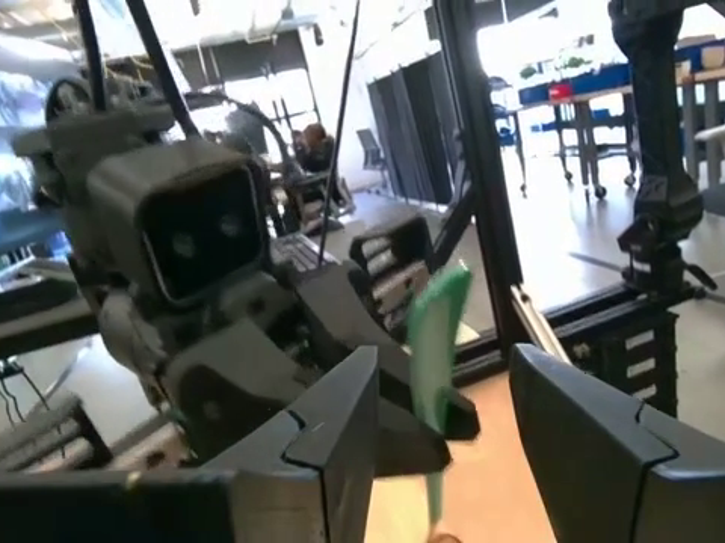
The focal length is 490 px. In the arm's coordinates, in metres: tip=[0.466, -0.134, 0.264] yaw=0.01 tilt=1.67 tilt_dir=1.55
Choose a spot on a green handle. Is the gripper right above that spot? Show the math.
Green handle: at (435, 355)
Going straight down, the gripper lands at: (440, 362)
Error right in the image ≈ 0.000 m
Error up in the image ≈ 0.001 m
Image right, in the arm's axes = (cos(yaw), sin(yaw)) = (cos(0.01), sin(0.01)) = (1.000, 0.010)
Image up, in the arm's axes = (-sin(yaw), cos(yaw)) = (-0.010, 1.000)
Move = error right · image right + error up · image up = 0.000 · (1.000, 0.010) + 0.001 · (-0.010, 1.000) = (0.000, 0.001) m
Target = tip + move = (0.466, -0.134) + (0.000, 0.001) = (0.466, -0.133) m
Length of the move = √(0.000² + 0.001²) = 0.001 m
Lined up (within 0.02 m)? 0.001 < 0.02, so yes
